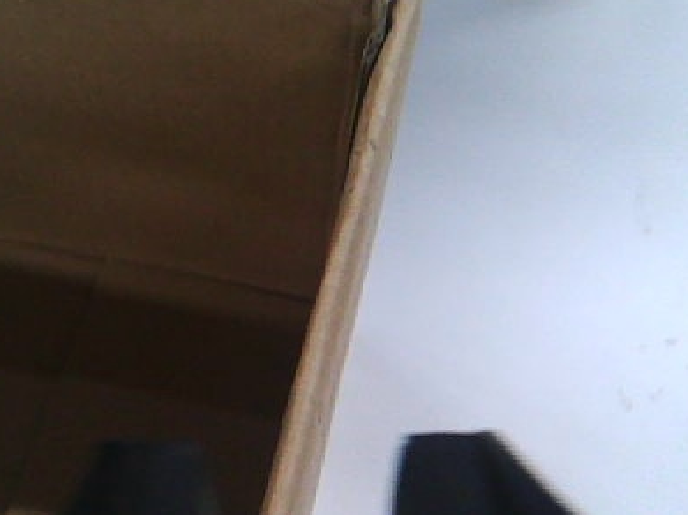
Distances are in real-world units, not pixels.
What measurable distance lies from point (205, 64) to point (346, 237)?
0.153 m

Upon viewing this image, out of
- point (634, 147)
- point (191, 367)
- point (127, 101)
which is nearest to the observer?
point (127, 101)

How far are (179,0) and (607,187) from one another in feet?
1.135

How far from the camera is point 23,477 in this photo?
418 mm

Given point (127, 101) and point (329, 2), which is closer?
point (329, 2)

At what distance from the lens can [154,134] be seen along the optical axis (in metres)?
0.361

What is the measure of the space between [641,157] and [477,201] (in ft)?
0.368

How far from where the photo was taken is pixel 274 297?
0.471m

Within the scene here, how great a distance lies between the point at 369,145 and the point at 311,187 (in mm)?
175

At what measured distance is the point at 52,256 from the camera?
1.551 ft

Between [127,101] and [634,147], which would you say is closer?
[127,101]

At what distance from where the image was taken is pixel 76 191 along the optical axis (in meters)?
0.414

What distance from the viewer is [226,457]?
432mm

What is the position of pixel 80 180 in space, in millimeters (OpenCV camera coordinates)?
(-124, -36, 405)

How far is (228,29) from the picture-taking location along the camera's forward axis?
0.297m

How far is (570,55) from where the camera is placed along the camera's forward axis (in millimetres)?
602

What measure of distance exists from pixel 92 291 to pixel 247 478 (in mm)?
132

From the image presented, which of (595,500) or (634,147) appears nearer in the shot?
(595,500)

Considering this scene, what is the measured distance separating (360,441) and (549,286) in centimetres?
14.7

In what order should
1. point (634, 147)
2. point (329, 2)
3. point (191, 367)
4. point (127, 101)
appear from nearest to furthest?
1. point (329, 2)
2. point (127, 101)
3. point (191, 367)
4. point (634, 147)

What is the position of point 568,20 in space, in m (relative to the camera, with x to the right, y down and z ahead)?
(0.154, -0.163, 0.617)

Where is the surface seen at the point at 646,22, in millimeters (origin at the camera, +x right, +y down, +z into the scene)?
(207, -162, 622)

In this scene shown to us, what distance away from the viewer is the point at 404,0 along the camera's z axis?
0.240 m
